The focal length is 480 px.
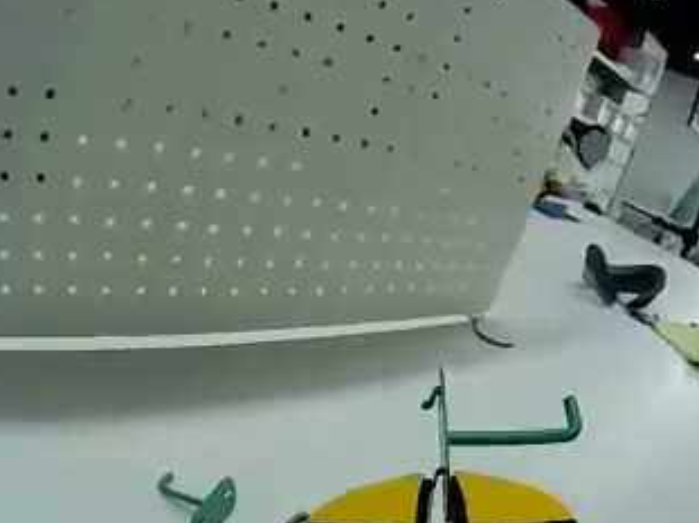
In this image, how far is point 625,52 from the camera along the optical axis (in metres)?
3.865

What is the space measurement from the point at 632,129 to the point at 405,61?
4686mm

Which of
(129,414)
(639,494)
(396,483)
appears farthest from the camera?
(639,494)

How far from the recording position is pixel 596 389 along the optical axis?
46.4 centimetres

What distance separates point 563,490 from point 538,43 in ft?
1.298

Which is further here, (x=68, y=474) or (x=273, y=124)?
(x=273, y=124)

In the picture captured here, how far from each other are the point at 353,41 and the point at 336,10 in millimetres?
28

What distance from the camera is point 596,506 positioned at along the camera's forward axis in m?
0.292

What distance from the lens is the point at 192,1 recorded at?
0.802 feet

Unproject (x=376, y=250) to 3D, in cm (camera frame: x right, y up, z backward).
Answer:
(2.4, 1.0, -41.8)

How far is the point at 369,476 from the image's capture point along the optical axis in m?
0.289

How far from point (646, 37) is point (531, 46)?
4.913 m

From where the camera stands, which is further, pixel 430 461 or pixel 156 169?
pixel 430 461

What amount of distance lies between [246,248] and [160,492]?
0.186 m

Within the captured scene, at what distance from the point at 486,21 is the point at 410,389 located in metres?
0.321

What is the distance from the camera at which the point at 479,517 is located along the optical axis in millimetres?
79

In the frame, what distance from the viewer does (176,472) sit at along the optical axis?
249 millimetres

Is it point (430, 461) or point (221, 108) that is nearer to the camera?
point (221, 108)

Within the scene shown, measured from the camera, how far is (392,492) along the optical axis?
0.100 m

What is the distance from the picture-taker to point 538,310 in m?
0.634

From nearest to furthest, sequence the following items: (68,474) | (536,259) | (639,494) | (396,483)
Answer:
(396,483), (68,474), (639,494), (536,259)

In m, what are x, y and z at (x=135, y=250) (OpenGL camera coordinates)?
(-0.149, 0.007, -0.306)

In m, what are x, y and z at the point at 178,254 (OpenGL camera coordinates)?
(-0.123, 0.004, -0.325)
